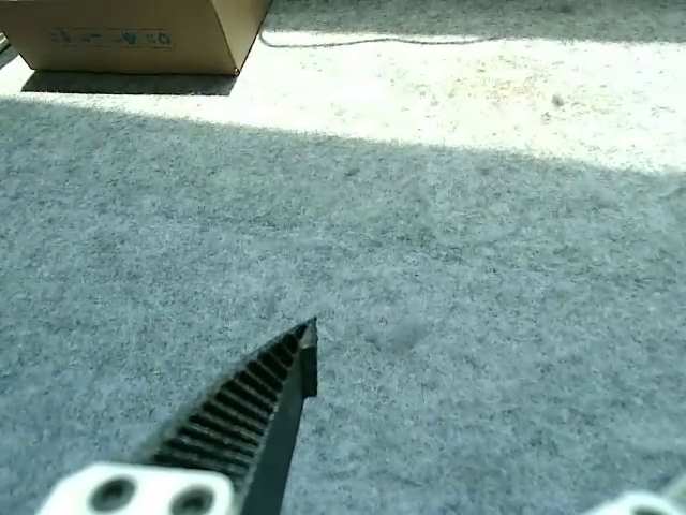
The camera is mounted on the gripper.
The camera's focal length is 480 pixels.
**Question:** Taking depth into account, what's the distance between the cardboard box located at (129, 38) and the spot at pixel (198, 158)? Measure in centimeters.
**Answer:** Estimated: 9.2 centimetres.

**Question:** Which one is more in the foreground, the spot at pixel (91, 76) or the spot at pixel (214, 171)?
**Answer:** I'd say the spot at pixel (214, 171).

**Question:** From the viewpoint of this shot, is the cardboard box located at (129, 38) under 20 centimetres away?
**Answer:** No.

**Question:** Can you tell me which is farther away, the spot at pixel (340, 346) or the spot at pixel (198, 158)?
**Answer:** I think the spot at pixel (198, 158).

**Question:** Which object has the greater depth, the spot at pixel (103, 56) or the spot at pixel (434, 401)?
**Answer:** The spot at pixel (103, 56).

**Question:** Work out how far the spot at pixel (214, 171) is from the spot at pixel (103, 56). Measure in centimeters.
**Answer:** Estimated: 12.1 centimetres.

